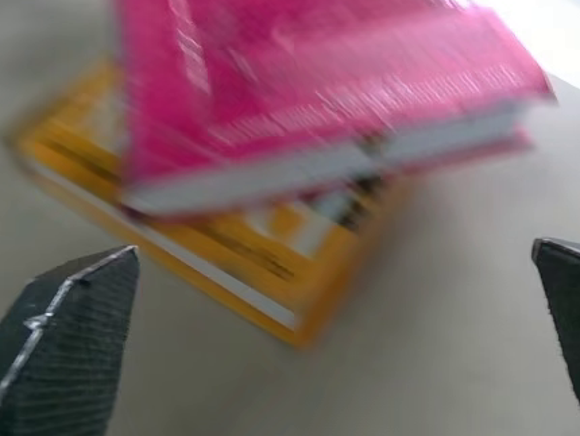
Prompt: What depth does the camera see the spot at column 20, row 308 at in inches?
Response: around 2.8 inches

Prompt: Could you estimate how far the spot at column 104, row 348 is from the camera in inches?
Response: around 3.3 inches

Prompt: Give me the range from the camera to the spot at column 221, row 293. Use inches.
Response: around 7.2 inches

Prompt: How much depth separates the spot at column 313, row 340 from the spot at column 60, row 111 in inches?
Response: around 2.1 inches

